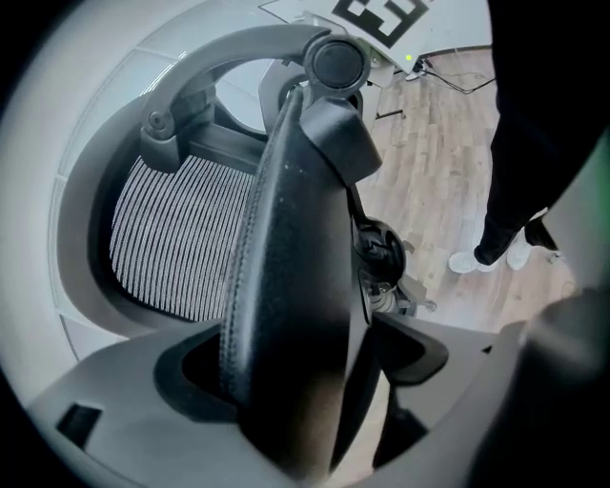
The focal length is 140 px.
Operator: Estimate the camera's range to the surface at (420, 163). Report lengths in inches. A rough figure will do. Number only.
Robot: 34
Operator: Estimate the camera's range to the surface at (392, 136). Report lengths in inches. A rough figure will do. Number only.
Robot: 44
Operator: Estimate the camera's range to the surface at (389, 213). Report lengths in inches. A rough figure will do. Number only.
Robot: 40
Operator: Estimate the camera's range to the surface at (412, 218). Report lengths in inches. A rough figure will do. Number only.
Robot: 34
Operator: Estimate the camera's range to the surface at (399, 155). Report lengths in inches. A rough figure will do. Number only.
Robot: 40
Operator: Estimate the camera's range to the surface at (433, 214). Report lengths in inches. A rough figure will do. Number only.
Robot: 30
